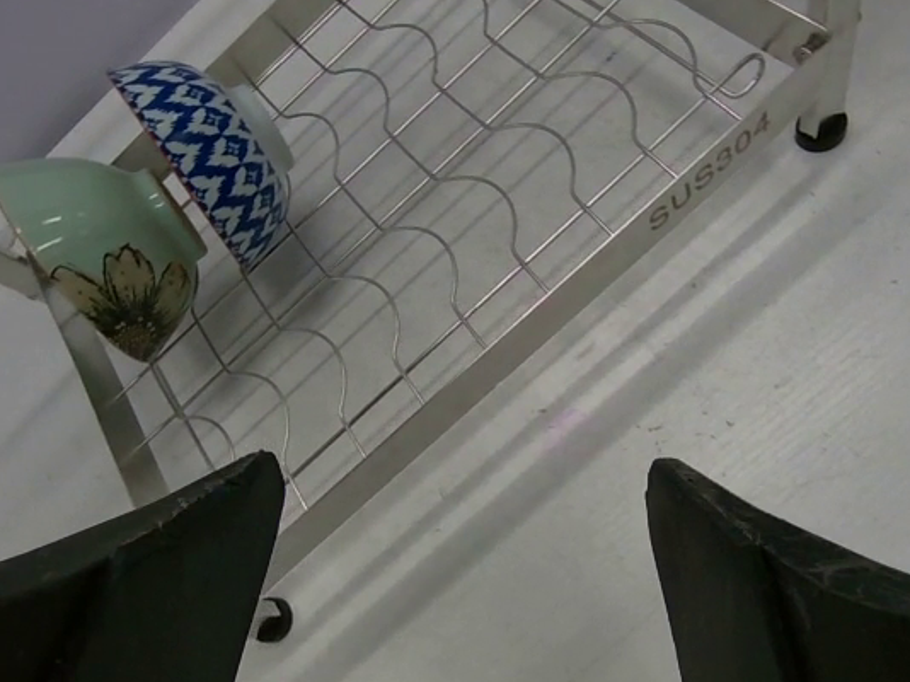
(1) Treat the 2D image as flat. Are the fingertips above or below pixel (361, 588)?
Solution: above
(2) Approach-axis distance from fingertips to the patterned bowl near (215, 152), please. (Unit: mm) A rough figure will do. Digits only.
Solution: 204
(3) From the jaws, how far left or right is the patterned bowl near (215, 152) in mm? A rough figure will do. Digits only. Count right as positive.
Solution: -123
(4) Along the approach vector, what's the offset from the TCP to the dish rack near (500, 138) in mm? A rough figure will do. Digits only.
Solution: 291
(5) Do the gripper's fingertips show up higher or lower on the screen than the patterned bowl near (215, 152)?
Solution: lower
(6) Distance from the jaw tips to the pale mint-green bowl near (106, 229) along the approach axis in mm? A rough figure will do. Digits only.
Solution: 180
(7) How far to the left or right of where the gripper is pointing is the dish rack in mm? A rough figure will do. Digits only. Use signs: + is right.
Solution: 12
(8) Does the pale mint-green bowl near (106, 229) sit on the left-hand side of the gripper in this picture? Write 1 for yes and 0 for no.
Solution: 1
